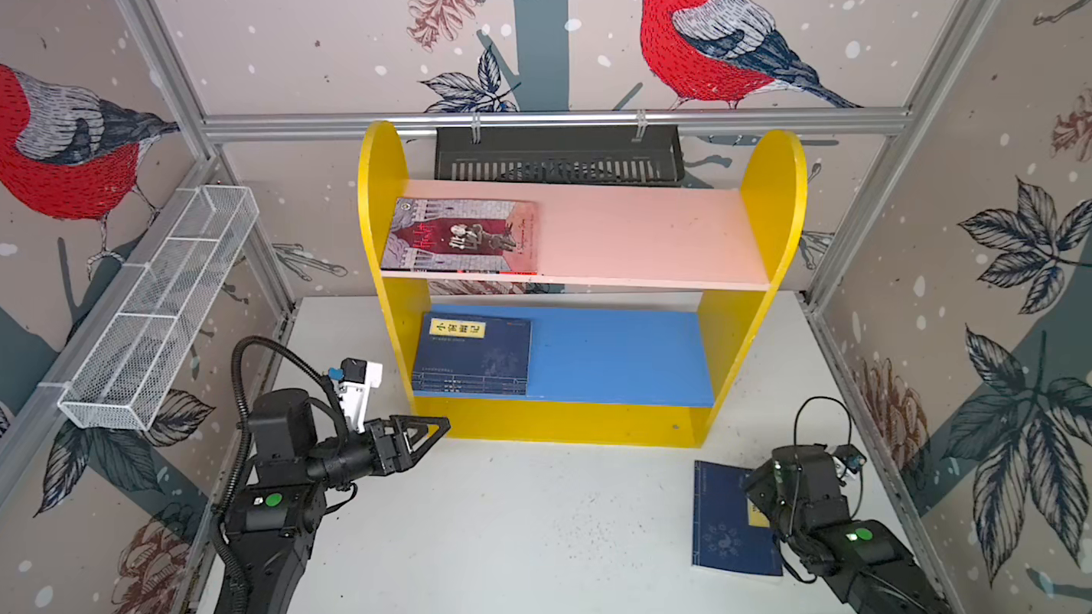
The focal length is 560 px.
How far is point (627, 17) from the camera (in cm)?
85.4
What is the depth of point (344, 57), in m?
0.891
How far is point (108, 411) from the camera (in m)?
0.686
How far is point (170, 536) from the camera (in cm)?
87.9
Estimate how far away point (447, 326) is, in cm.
93.9
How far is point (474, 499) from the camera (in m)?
0.929
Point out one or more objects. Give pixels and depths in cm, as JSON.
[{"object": "red illustrated book", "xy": [427, 234], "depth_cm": 73.3}, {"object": "yellow pink blue shelf", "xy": [642, 300], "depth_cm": 121.4}, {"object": "white wire mesh basket", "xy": [134, 368], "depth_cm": 72.2}, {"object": "black mesh tray", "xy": [504, 155], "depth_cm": 97.4}]
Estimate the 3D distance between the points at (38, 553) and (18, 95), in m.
0.528
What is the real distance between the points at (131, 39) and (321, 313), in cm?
57.9
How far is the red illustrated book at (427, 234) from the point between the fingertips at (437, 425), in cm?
25.3
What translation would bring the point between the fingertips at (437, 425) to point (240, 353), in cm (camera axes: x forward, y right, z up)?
-14.5, -18.6, 9.7
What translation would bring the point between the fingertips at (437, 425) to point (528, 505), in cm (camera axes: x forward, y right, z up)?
19.1, 12.2, -16.1
